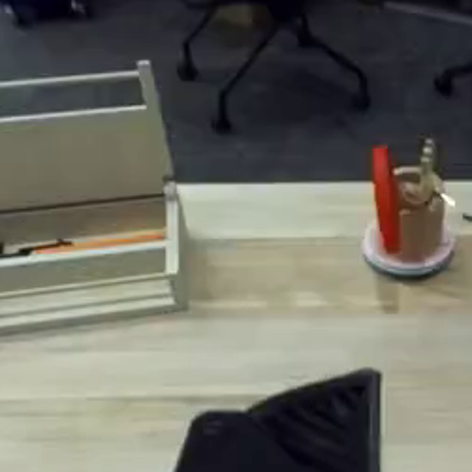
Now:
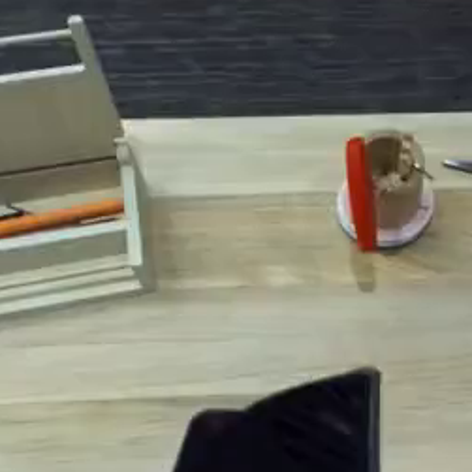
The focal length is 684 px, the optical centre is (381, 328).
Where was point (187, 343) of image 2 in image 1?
[213, 351]
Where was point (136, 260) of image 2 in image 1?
[172, 272]
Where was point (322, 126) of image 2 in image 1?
[357, 190]
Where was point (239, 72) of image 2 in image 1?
hidden
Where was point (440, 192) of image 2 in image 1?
[461, 237]
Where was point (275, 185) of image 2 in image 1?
[306, 231]
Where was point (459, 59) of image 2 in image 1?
out of view
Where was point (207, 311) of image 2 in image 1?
[235, 326]
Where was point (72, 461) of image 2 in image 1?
[88, 450]
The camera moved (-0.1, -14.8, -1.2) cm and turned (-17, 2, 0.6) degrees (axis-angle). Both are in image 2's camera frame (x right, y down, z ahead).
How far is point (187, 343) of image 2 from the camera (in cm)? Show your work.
In image 1: (213, 351)
Lens distortion: small
With the camera's turn undone = (213, 351) rotated by (17, -2, -0.6) degrees = (180, 145)
Disparity in y = 145 − 343 = -198 px
Pixels from centre = 145 − 328 = -183 px
Depth = (focal length × move down − pixels from centre × move ahead) / disparity = (684 × (-14.8) − (-183) × (-1.2)) / (-198) = (-10123.2 − 219.6) / (-198) = -10342.8 / (-198) = 52.2 cm
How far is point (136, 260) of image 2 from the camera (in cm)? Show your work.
In image 1: (172, 272)
Lens distortion: small
With the camera's turn undone = (172, 272) rotated by (17, -2, -0.6) degrees = (127, 57)
Disparity in y = 57 − 260 = -203 px
Pixels from centre = 57 − 328 = -271 px
Depth = (focal length × move down − pixels from centre × move ahead) / disparity = (684 × (-14.8) − (-271) × (-1.2)) / (-203) = (-10123.2 − 325.2) / (-203) = -10448.4 / (-203) = 51.5 cm
